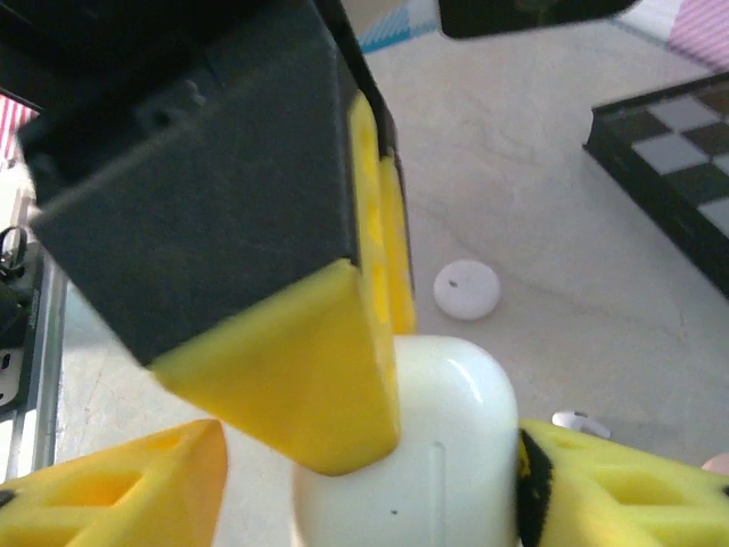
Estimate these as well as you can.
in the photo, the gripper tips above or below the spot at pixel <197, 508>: above
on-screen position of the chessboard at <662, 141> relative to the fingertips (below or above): above
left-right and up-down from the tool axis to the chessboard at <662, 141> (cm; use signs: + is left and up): -25, 1
